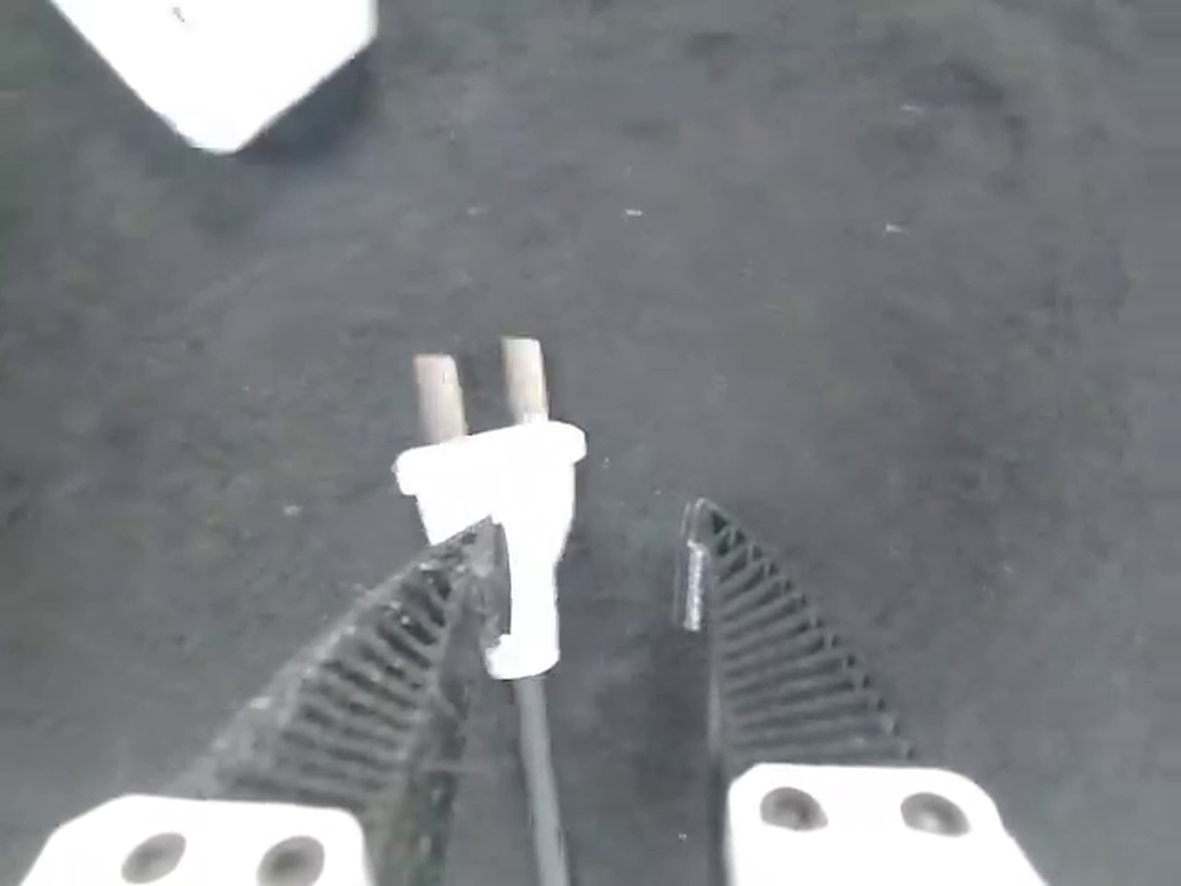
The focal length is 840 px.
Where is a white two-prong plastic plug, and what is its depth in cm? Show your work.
Pixel: (510, 475)
Opposite edges: (412, 496), (571, 516)
Size in the image = sqrt((571 - 412)^2 + (516 - 496)^2) = 160 px
Physical size: about 2.4 cm
Distance from the camera = focal length * physical size / size in the image = 840 * 2.4 / 160 = 12.6 cm
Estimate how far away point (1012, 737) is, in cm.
15.6
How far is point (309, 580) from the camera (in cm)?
12.7
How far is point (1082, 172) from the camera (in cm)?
14.2
